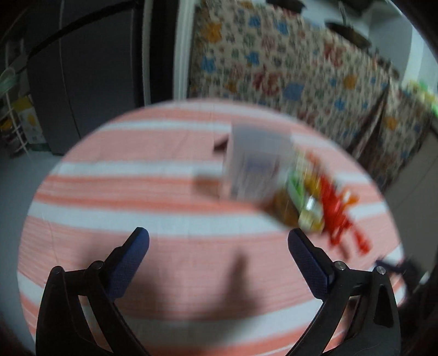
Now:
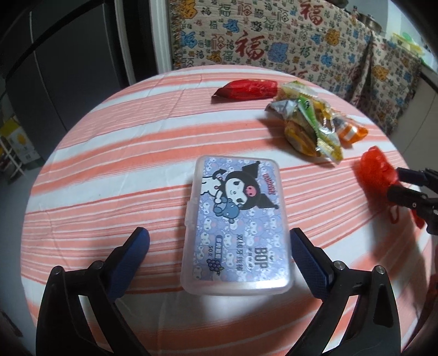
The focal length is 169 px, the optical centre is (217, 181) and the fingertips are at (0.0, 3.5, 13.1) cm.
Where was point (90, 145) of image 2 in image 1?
[94, 170]
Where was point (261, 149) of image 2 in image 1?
[247, 215]
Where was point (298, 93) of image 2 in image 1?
[295, 163]
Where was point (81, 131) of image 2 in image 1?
[88, 150]
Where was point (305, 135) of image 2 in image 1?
[290, 206]
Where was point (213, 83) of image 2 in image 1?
[219, 125]
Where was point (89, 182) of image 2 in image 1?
[90, 209]
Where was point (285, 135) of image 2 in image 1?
[273, 203]
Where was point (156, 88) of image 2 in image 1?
[165, 121]
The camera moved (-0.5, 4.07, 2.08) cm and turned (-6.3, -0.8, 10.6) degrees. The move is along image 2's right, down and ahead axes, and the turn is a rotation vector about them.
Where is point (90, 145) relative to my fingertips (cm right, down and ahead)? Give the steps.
In image 1: (94, 170)
Lens distortion: too large to triangulate
Depth by eye ≈ 17.1 cm
Right of the camera ≈ -16.6 cm
Down from the camera ≈ -4.7 cm
Offset = (right, down, depth) - fingertips = (-16.6, -4.7, 17.1) - (0.0, 3.5, 13.1) = (-16.6, -8.2, 4.0) cm
Between the fingers? no
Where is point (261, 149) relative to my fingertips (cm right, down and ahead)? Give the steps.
In image 1: (247, 215)
Lens distortion: small
Without the rotation = (247, 215) rotated by (6.3, 0.8, -10.6) degrees = (253, 190)
Disparity in y = 190 - 149 = 41 px
Pixels from centre = 190 - 181 = 9 px
Depth = (focal length · move down - pixels from centre · move ahead) / disparity = (169 · 4.07 - 9 · 2.08) / 41 = (687.83 - 18.72) / 41 = 669.11 / 41 = 16.3 cm
Right of the camera ≈ 4.4 cm
Down from the camera ≈ -3.2 cm
Offset = (right, down, depth) - fingertips = (4.4, -3.2, 16.3) - (0.0, 3.5, 13.1) = (4.4, -6.7, 3.2) cm
Between the fingers? no
